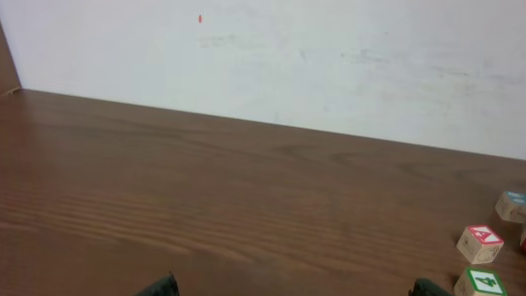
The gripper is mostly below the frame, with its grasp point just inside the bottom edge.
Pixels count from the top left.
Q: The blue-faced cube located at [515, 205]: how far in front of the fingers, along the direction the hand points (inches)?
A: 11.5 inches
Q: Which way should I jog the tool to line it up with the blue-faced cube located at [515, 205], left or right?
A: right
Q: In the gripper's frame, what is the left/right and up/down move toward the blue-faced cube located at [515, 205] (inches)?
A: right 11.3 inches / down 5.6 inches
